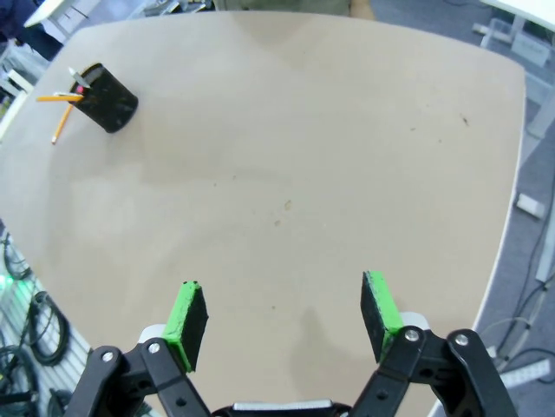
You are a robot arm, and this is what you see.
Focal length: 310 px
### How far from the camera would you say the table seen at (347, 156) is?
33.4 centimetres

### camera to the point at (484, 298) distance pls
24.7 centimetres

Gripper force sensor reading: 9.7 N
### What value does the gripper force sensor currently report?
9.7 N

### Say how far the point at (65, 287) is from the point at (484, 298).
55.0 centimetres

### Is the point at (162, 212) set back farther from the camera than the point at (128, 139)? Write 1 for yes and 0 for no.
0

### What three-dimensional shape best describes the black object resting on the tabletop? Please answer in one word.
Cylinder

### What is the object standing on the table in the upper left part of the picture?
A black pencil holder

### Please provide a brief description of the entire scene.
A gripper with two black fingers edged in bright green extends over a mostly empty beige tabletop. A black holder containing pencils stands toward the upper left of the table. Cables and other equipment are visible on the floor around it.

